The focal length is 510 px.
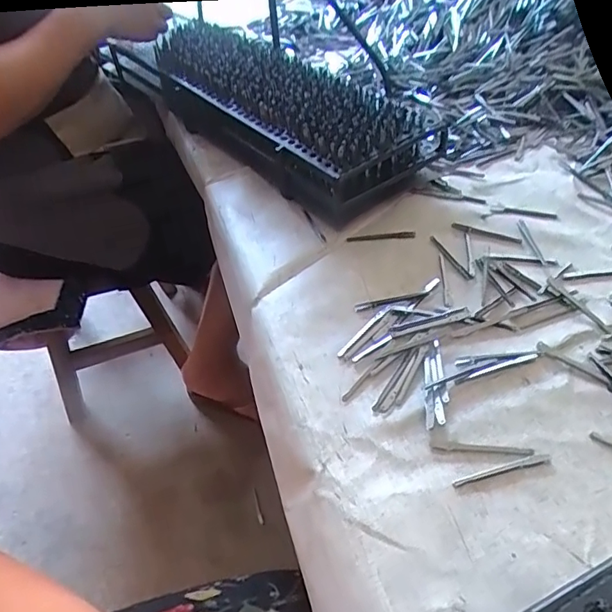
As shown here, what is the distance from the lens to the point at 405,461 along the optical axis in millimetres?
350

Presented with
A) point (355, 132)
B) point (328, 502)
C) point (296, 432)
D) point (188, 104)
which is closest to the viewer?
point (328, 502)

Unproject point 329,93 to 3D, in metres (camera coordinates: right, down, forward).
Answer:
(0.026, -0.233, 0.562)

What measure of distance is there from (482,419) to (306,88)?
40.6 centimetres

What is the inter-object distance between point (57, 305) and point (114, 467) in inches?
13.39

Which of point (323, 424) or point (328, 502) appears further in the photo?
point (323, 424)

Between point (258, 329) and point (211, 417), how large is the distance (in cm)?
57.1

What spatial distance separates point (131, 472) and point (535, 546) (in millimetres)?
762

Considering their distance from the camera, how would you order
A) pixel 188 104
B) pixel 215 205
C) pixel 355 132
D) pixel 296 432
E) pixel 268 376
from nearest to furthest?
pixel 296 432, pixel 268 376, pixel 355 132, pixel 215 205, pixel 188 104

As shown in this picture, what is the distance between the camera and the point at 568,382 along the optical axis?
38.1 cm

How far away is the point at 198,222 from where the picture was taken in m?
0.748

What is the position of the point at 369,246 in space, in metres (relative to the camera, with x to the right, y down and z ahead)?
(0.062, -0.058, 0.502)

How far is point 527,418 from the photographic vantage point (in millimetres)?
365

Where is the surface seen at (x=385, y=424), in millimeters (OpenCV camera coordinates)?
(58, 85, 369)

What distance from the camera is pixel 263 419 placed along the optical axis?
0.399m

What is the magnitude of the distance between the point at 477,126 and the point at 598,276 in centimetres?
27.3

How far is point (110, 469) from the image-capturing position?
91.0 cm

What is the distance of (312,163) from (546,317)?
0.854 feet

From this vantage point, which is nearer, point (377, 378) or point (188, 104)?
point (377, 378)

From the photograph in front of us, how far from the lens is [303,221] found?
53.1 centimetres

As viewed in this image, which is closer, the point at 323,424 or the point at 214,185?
the point at 323,424

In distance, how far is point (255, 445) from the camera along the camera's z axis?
88.6 centimetres

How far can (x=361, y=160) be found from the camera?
486 millimetres
